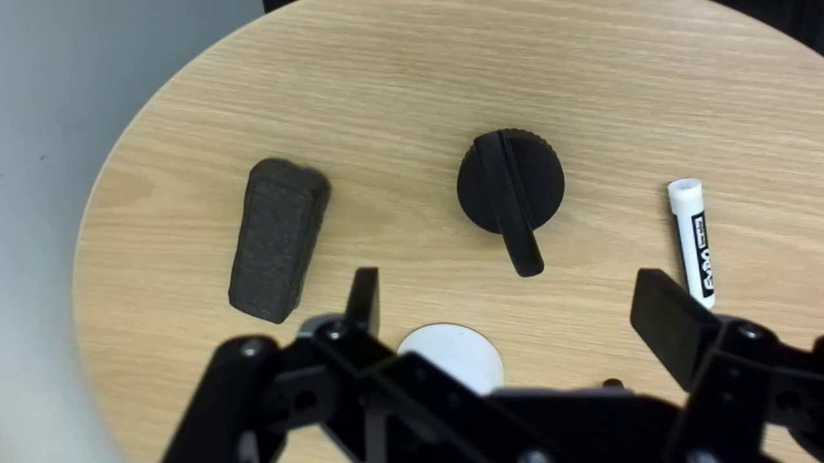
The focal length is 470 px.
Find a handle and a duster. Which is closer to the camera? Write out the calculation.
Handle: at (512, 186), depth: about 26.7 cm
Duster: at (274, 247), depth: about 34.3 cm
Depths: 26.7 < 34.3
Answer: handle
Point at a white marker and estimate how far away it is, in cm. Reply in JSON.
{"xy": [694, 241], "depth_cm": 30.5}
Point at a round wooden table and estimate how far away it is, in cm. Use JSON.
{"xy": [147, 270], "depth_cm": 39.9}
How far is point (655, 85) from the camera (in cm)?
27.7
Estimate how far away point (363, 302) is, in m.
0.131
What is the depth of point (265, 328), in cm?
40.8
